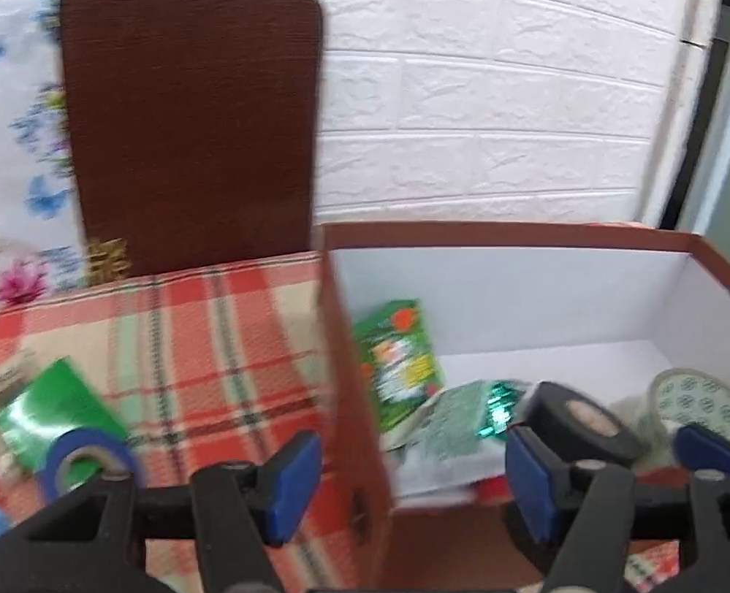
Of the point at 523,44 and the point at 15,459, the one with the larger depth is the point at 523,44.
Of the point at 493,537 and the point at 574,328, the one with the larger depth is the point at 574,328.
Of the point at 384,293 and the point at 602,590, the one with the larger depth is the point at 384,293.
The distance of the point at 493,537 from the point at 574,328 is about 0.25 m.
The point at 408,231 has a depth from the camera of 0.32 m.
